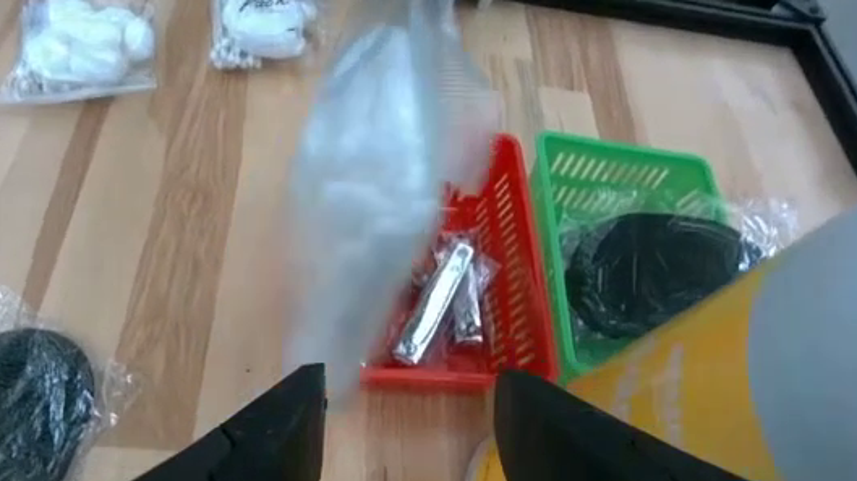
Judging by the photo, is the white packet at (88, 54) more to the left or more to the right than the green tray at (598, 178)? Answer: Left.
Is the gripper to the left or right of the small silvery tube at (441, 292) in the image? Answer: Left.
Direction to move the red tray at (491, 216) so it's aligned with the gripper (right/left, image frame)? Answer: Left.
